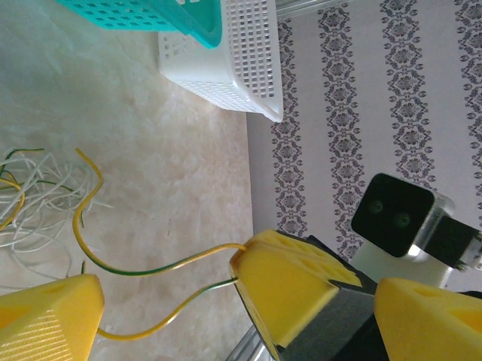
Is the teal basket near [141, 15] closer to the image's left edge than to its right edge?
Answer: Yes.
Seen through the front of a slide of this image, which side holds the teal basket near [141, 15], left or right?
Answer: Left.
